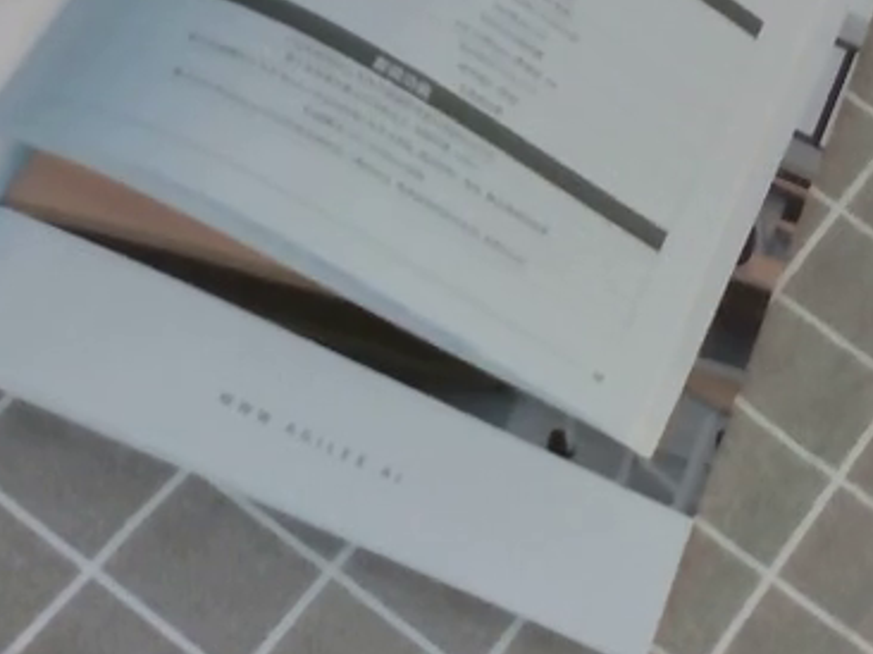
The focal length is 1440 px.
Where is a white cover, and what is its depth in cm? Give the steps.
Location: (294, 437)
Endpoints: (274, 505), (339, 356)
Span in pixels = sqrt((339 - 274)**2 + (505 - 356)**2) = 163 px
True span ~ 4.5 cm
Distance = focal length * true span / span in pixels = 1440 * 4.5 / 163 = 39.8 cm
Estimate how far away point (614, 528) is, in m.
0.405
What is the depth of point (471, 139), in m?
0.416
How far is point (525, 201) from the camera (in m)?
0.418
